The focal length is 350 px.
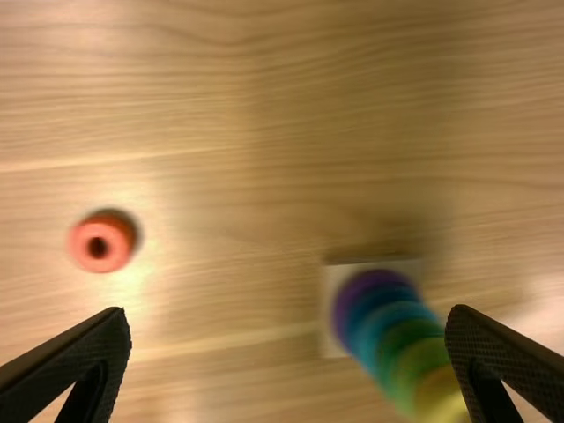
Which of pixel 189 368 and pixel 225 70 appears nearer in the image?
pixel 225 70

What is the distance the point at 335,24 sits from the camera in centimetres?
25.4

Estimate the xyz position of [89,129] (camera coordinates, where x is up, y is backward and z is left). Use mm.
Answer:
(57, -243, 139)

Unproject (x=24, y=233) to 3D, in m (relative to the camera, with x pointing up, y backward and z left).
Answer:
(-0.017, -0.251, 0.192)

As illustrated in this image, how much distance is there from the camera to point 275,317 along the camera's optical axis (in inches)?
11.71

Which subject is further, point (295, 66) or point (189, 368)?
point (189, 368)

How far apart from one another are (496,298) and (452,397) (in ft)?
0.675

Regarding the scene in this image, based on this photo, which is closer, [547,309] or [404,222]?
[404,222]

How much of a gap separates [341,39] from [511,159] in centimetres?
18.4

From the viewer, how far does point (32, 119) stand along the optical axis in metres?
0.236

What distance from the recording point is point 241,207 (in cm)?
27.2

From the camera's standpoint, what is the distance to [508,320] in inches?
13.36

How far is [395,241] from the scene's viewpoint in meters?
0.301

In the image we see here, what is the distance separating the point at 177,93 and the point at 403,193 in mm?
196

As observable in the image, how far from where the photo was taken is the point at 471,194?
303 mm

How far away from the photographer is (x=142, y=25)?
0.768 feet

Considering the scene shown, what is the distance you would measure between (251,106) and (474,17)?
0.191 metres

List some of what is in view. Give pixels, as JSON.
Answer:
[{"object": "orange ring", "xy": [100, 245]}]
